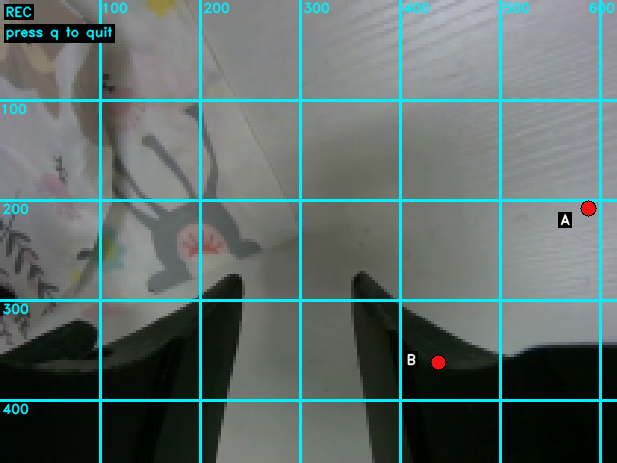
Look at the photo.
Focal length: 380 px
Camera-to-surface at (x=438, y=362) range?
68 millimeters
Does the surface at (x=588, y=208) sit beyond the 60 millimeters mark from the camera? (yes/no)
Yes
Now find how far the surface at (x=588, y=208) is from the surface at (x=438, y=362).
102 millimeters
